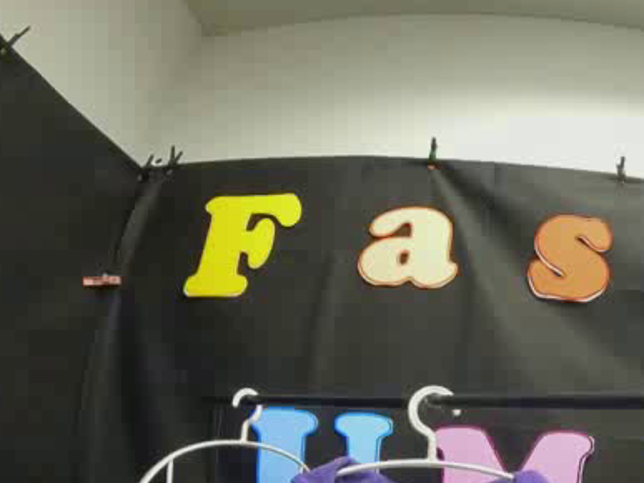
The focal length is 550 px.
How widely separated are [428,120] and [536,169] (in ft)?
1.975

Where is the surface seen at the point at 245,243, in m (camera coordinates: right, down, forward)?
(-0.195, -0.001, 1.357)

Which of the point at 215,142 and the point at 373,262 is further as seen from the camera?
the point at 215,142

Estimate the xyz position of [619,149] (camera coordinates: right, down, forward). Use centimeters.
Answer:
(83.1, -35.5, 139.5)

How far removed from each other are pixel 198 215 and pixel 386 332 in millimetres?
639

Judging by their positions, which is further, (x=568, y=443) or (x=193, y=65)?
(x=193, y=65)

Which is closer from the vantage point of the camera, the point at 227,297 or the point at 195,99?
the point at 227,297

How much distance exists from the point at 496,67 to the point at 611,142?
2.066ft

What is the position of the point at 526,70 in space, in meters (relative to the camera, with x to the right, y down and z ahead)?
(0.679, -0.762, 1.834)

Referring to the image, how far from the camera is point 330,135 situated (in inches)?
73.36

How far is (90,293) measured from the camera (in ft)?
4.430

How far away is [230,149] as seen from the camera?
1780mm

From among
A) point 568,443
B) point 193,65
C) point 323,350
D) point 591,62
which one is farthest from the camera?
point 193,65

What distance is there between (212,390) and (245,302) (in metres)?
0.243

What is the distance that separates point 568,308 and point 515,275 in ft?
0.495

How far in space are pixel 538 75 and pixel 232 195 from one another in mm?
1186

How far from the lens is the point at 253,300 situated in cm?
127.7

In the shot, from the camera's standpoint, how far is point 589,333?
1040 mm

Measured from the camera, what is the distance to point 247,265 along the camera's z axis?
4.353 feet

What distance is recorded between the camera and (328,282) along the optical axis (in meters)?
1.255

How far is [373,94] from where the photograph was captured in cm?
192.4

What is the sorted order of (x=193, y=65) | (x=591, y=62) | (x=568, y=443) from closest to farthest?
(x=568, y=443), (x=591, y=62), (x=193, y=65)

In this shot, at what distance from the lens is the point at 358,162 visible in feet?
4.666
